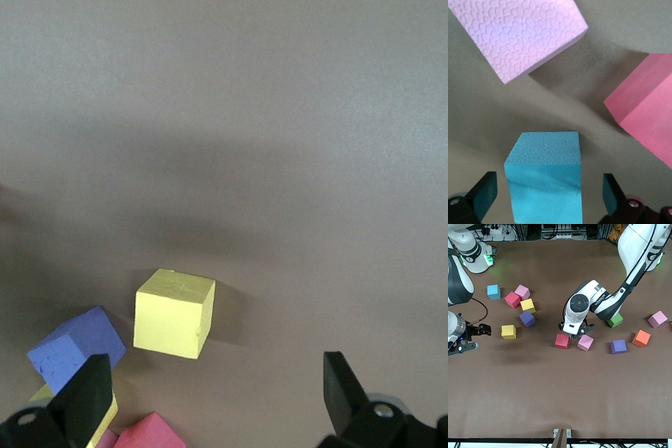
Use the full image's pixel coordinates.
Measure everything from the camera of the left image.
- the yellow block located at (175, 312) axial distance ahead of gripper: 16.1 cm.
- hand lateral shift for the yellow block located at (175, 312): Left 4.7 cm.
